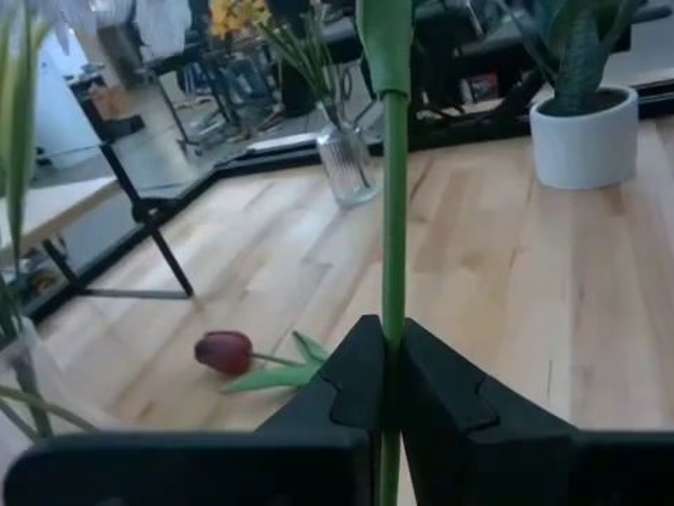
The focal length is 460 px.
(1) For the spiky potted plant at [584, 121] to come late in a sideways sweep across the picture, which side should the sweep start on, left or right?
Solution: left
(2) Is the right half of the image free of the spiky potted plant?
Solution: no
